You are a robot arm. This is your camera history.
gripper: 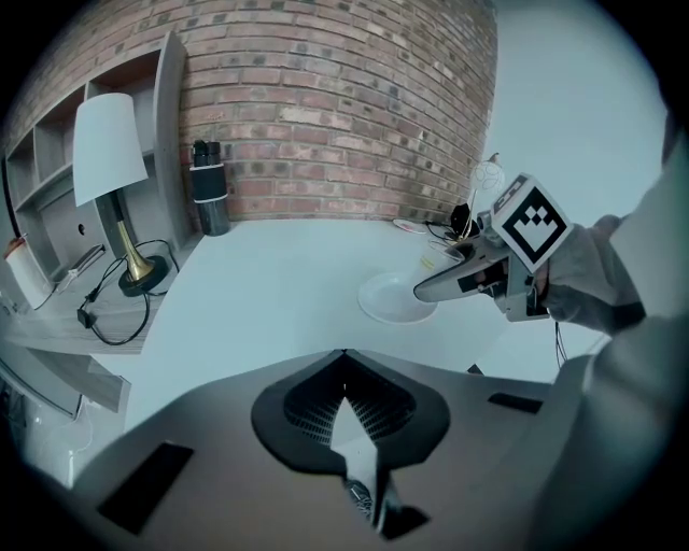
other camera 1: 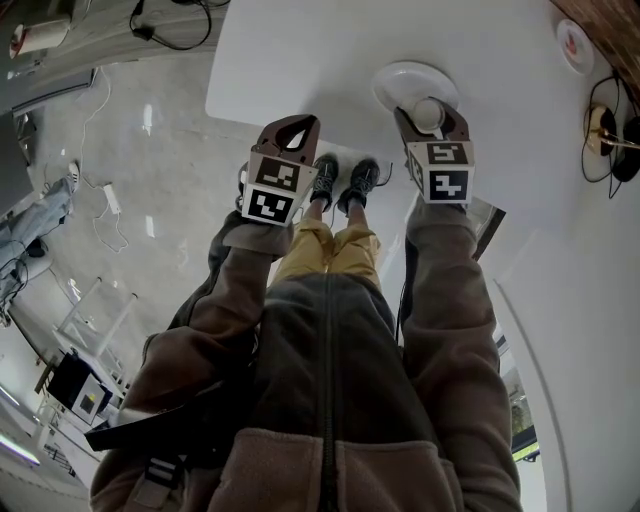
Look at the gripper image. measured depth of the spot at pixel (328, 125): 40.7 cm
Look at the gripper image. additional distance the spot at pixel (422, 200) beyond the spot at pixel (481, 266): 57.0 cm
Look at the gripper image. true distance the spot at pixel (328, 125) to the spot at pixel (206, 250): 51.1 cm
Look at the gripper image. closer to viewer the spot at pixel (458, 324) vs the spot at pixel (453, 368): the spot at pixel (453, 368)
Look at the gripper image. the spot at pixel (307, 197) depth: 53.1 cm
